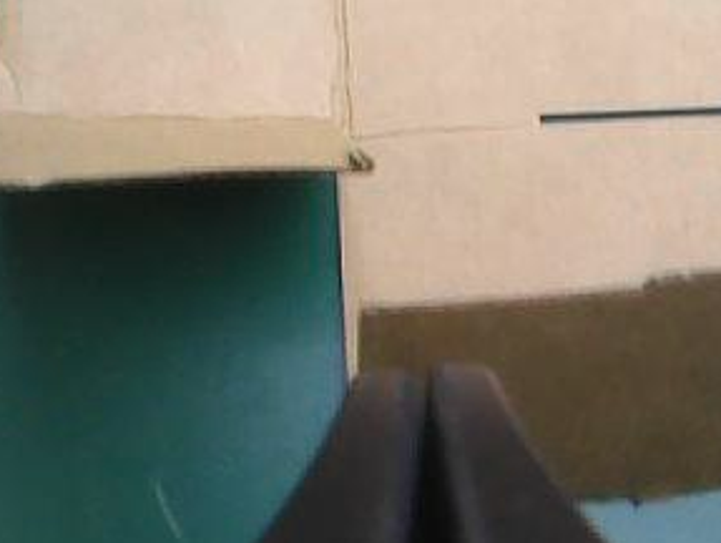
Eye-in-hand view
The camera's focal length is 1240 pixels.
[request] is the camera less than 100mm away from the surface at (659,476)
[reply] no
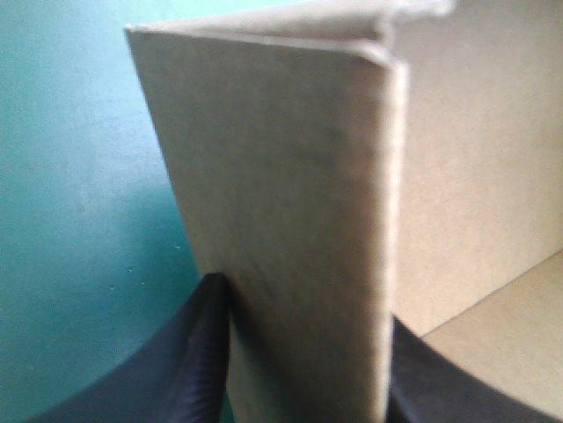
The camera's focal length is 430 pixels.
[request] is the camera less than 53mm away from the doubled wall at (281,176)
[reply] no
